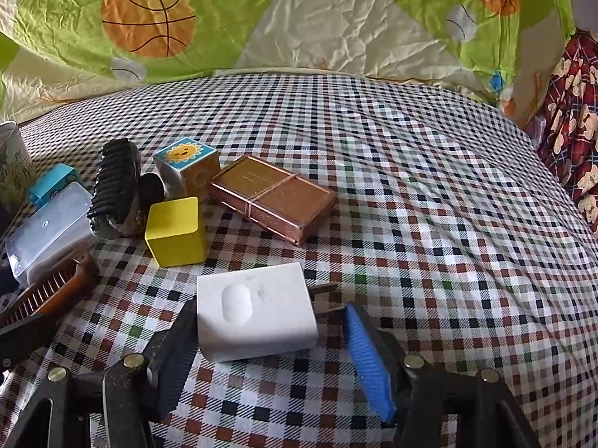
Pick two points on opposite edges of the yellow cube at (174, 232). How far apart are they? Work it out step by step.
Real size ~ 3.7 cm
Opposite edges: (170, 200), (179, 266)
Size in the image = sqrt((179 - 170)**2 + (266 - 200)**2) = 67 px
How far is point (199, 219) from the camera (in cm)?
14.4
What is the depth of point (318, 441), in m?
0.088
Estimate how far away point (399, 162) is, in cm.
21.8
